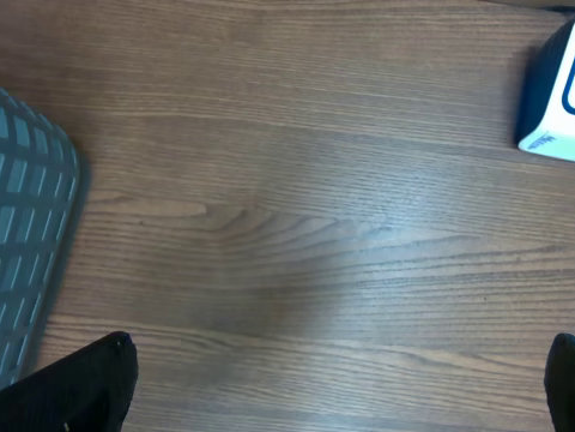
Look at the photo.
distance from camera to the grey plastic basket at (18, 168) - 27.4cm
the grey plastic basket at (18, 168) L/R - left
